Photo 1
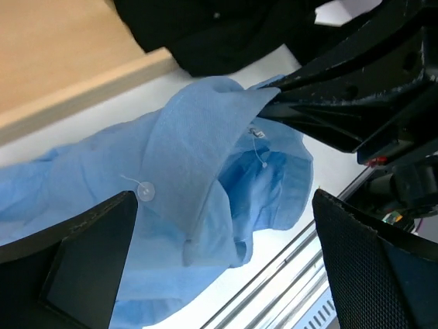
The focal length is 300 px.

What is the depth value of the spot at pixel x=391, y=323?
7.9 cm
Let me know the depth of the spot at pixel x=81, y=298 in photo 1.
9.6 cm
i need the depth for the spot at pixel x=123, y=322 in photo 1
33.1 cm
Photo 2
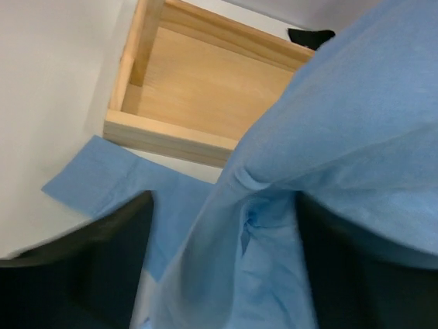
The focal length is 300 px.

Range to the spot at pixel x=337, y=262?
9.4 cm
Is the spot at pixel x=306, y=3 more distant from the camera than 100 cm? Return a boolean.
False
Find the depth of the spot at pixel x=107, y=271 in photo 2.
9.5 cm
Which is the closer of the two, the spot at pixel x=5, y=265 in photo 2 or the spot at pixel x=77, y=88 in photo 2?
The spot at pixel x=5, y=265 in photo 2
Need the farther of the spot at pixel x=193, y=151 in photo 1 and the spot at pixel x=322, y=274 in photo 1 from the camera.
The spot at pixel x=322, y=274 in photo 1
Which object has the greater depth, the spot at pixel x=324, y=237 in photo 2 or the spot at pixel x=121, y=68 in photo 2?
The spot at pixel x=121, y=68 in photo 2
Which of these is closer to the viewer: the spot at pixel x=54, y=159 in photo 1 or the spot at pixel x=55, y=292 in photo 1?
The spot at pixel x=55, y=292 in photo 1
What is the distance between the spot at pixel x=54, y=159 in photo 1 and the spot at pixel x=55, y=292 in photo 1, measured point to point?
31.1 cm
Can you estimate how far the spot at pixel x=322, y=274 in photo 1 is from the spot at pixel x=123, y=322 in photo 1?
31.0 cm
